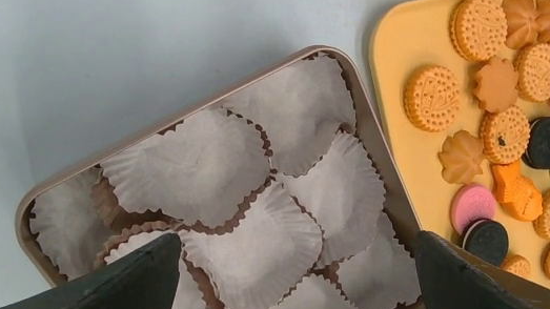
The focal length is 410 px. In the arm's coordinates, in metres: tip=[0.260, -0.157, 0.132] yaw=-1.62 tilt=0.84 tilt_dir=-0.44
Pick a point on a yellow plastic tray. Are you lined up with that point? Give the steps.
Yellow plastic tray: pixel (394, 37)
Where the gripper would land if lowered vertically: (230, 202)
Error right in the image: about 0.123 m
Error up in the image: about 0.109 m
Image right, in the arm's axes = (cos(yaw), sin(yaw)) = (cos(-1.62), sin(-1.62)) = (-0.049, -0.999)
Image up, in the arm's axes = (-sin(yaw), cos(yaw)) = (0.999, -0.049)
Move = error right * image right + error up * image up = 0.123 * (-0.049, -0.999) + 0.109 * (0.999, -0.049) = (0.103, -0.128) m
Goal = tip + move = (0.260, -0.157) + (0.103, -0.128) = (0.363, -0.285) m
Length of the move = sqrt(0.103^2 + (-0.128)^2) = 0.164 m
Lined up (within 0.02 m)? 0.164 >= 0.02, so no
